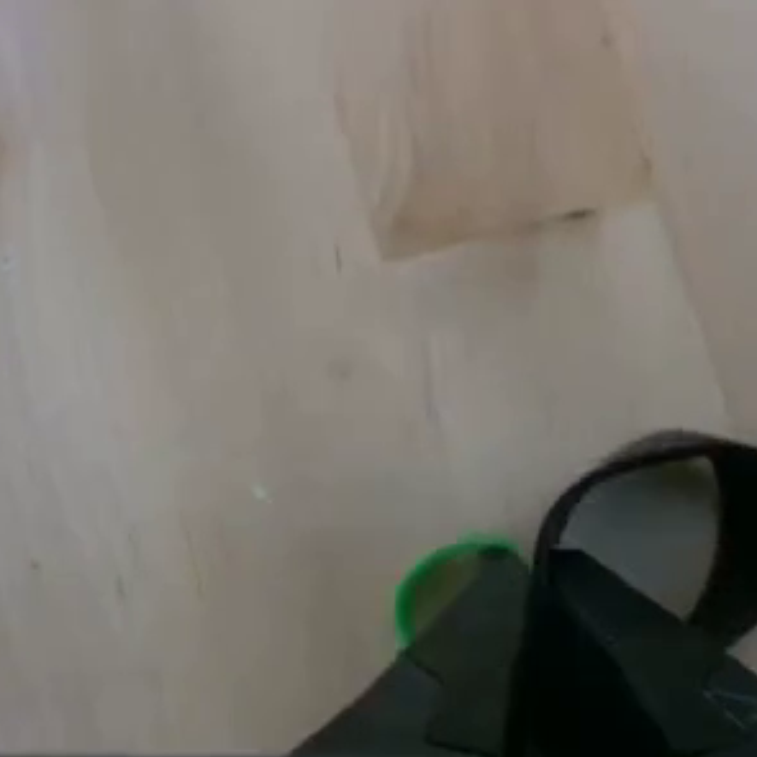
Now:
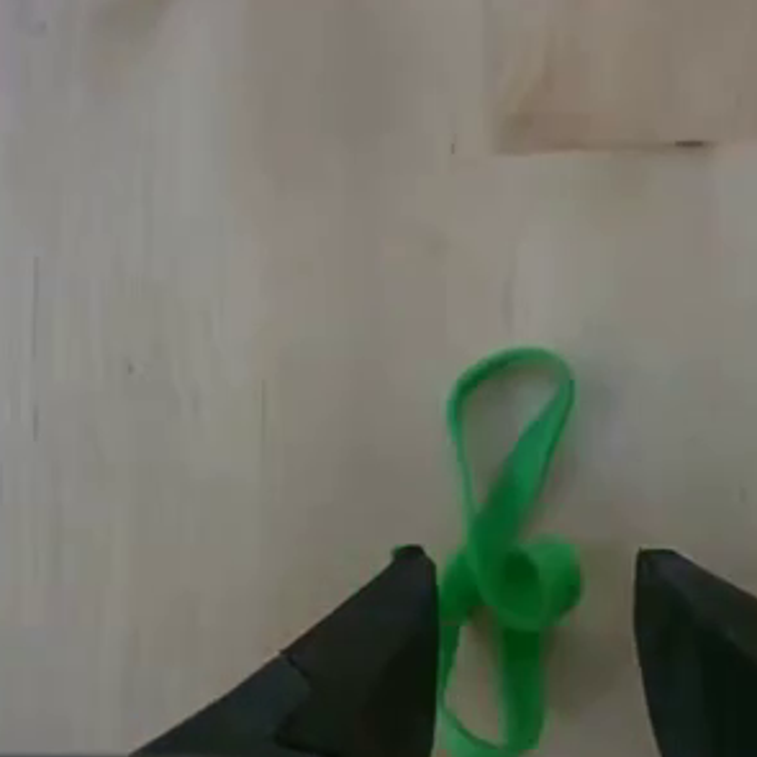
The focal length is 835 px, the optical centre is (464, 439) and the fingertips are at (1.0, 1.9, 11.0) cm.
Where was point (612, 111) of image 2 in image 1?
[490, 197]
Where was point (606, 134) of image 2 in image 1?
[489, 221]
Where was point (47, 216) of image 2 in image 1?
out of view
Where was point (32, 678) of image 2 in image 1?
out of view
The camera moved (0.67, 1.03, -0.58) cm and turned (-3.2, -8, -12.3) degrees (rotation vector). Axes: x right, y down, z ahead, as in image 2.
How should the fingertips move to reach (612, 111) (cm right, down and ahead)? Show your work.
In image 1: (490, 197)
Lens distortion: small
Without the rotation = (490, 197) rotated by (3.2, 8, 12.3) degrees = (667, 165)
Shift in x = 667 - 612 = 55 px
Pixels from centre = 667 - 464 = 203 px
Depth = (focal length * move right - pixels from centre * move ahead) / shift = (835 * 0.67 - 203 * (-0.58)) / 55 = (559.45 - (-117.74)) / 55 = 677.19 / 55 = 12.3 cm
Right of the camera = (x - centre x) * depth / focal length = (612 - 464) * 12.3 / 835 = 2.2 cm
Down from the camera = (y - centre y) * depth / focal length = (111 - 439) * 12.3 / 835 = -4.8 cm
Offset = (right, down, depth) - fingertips = (2.2, -4.8, 12.3) - (1.0, 1.9, 11.0) = (1.2, -6.7, 1.3) cm
Would closing now pinch that exact spot? no
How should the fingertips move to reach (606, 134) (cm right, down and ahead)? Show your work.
In image 1: (489, 221)
Lens distortion: small
Without the rotation = (489, 221) rotated by (3.2, 8, 12.3) degrees = (660, 190)
Shift in y = 190 - 134 = 56 px
Pixels from centre = 190 - 439 = -249 px
Depth = (focal length * move down - pixels from centre * move ahead) / shift = (835 * 1.03 - (-249) * (-0.58)) / 56 = (860.05 - 144.42) / 56 = 715.63 / 56 = 12.8 cm
Right of the camera = (x - centre x) * depth / focal length = (606 - 464) * 12.8 / 835 = 2.2 cm
Down from the camera = (y - centre y) * depth / focal length = (134 - 439) * 12.8 / 835 = -4.7 cm
Offset = (right, down, depth) - fingertips = (2.2, -4.7, 12.8) - (1.0, 1.9, 11.0) = (1.2, -6.6, 1.8) cm
Would closing now pinch that exact spot? no
